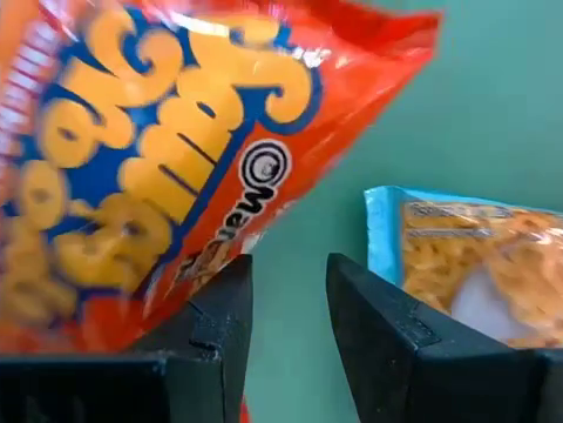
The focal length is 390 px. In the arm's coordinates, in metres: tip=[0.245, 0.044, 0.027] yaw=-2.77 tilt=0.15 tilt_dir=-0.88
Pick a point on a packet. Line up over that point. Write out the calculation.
Packet: at (526, 270)
Going straight down, the gripper lands at: (294, 237)
Error right in the picture ≈ 0.073 m
Error up in the picture ≈ -0.004 m
Picture right, in the arm's axes = (cos(yaw), sin(yaw)) = (cos(-2.77), sin(-2.77)) = (-0.932, -0.363)
Picture up, in the arm's axes = (-sin(yaw), cos(yaw)) = (0.363, -0.932)
Move = error right × picture right + error up × picture up = 0.073 × (-0.932, -0.363) + (-0.004) × (0.363, -0.932) = (-0.069, -0.023) m
New position = tip + move = (0.245, 0.044) + (-0.069, -0.023) = (0.176, 0.021) m
Distance to move = √((-0.069)² + (-0.023)²) = 0.073 m
Lined up before the move (within 0.02 m)? 0.073 ≥ 0.02, so no
